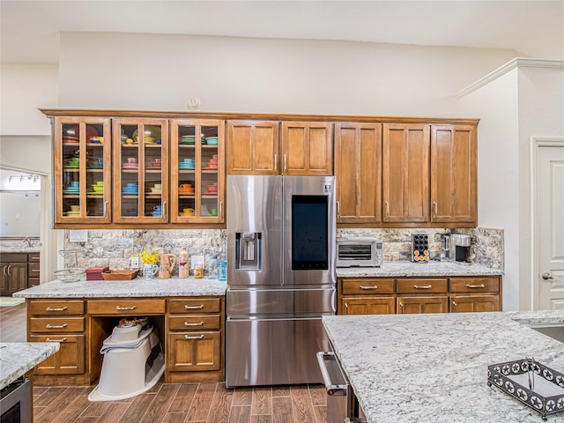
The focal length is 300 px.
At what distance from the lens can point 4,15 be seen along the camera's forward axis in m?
2.87

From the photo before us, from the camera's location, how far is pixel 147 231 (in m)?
3.23

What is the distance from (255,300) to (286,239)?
617mm

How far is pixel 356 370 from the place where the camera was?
109 centimetres

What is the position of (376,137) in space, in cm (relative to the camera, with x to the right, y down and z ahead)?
(100, -79, 315)

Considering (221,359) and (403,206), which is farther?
(403,206)

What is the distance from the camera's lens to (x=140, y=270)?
10.4 feet

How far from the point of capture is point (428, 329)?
1477mm

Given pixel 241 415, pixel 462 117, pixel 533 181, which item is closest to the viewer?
pixel 241 415

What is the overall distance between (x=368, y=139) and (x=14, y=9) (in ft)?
12.0

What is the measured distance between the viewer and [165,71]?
3291 millimetres

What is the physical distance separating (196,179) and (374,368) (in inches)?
95.4

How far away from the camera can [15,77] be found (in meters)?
3.65

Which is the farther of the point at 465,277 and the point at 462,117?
the point at 462,117

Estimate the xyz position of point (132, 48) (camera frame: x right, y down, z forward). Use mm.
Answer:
(-1641, -1786, 3264)

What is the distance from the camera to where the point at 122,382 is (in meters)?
2.51

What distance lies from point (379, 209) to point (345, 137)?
2.73 ft

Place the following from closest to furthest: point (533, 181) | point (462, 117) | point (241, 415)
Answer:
1. point (241, 415)
2. point (533, 181)
3. point (462, 117)

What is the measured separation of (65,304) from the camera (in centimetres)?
255

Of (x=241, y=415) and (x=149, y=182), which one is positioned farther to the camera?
(x=149, y=182)

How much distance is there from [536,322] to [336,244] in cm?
154

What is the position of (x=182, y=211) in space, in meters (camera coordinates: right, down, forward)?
(-1.00, 0.00, 2.99)

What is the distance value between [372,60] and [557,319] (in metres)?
3.05
